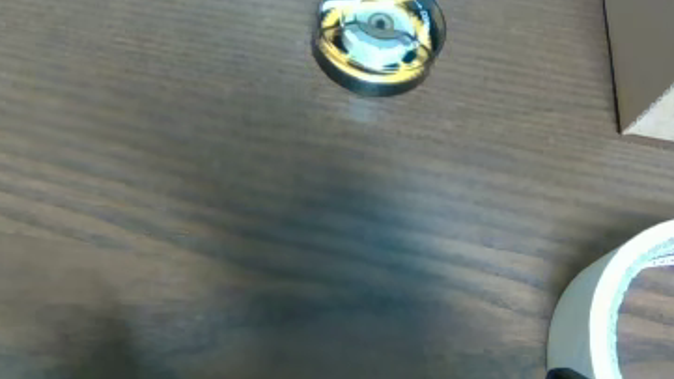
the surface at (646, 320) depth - 19.9 cm
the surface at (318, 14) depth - 22.4 cm
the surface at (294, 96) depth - 21.5 cm
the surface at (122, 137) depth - 19.6 cm
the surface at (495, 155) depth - 21.7 cm
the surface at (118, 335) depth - 16.8 cm
